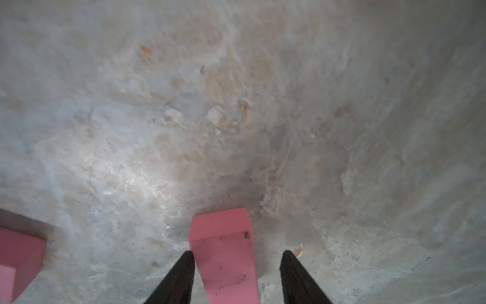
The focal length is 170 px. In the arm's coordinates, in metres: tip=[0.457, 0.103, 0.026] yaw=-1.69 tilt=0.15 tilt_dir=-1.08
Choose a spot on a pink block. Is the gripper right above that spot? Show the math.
Pink block: pixel (237, 283)
Spot straight below the gripper: (236, 258)
Offset right in the image ≈ -0.001 m
Offset up in the image ≈ -0.007 m
Image right, in the arm's axes = (cos(yaw), sin(yaw)) = (cos(-1.69), sin(-1.69)) = (-0.119, -0.993)
Image up, in the arm's axes = (-sin(yaw), cos(yaw)) = (0.993, -0.119)
Move = offset right × image right + offset up × image up = -0.001 × (-0.119, -0.993) + (-0.007) × (0.993, -0.119) = (-0.007, 0.002) m
New position = tip + move = (0.457, 0.103) + (-0.007, 0.002) = (0.450, 0.105) m
Distance to move = √((-0.007)² + 0.002²) = 0.007 m
Lined up (within 0.02 m)? 0.007 < 0.02, so yes
